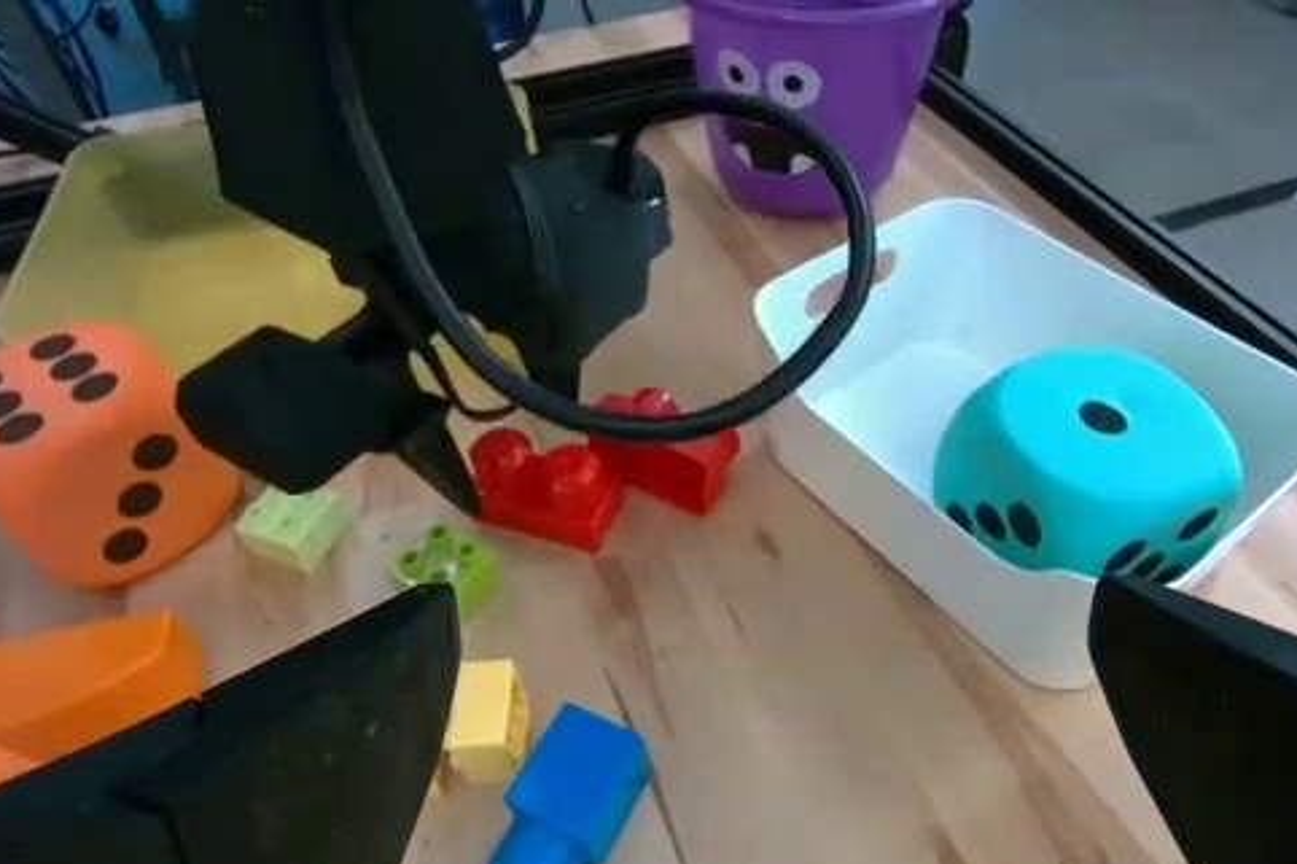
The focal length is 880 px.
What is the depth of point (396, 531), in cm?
38.7
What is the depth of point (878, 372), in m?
0.443
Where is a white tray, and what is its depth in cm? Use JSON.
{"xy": [991, 297], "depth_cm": 43.4}
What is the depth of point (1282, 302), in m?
1.863
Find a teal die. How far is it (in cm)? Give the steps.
Position in the image: (1085, 466)
Opposite edges: (940, 445), (1242, 476)
Apparent size = √((1242 - 940)² + (476 - 445)²) = 304 px
Physical size ≈ 10.2 cm
Distance from the camera = focal length · physical size / apparent size = 880 · 10.2 / 304 = 29.5 cm
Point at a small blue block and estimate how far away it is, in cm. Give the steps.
Position in the image: (585, 776)
Opposite edges: (514, 784), (616, 838)
Apparent size = √((616 - 514)² + (838 - 784)²) = 115 px
Physical size ≈ 3.7 cm
Distance from the camera = focal length · physical size / apparent size = 880 · 3.7 / 115 = 28.3 cm
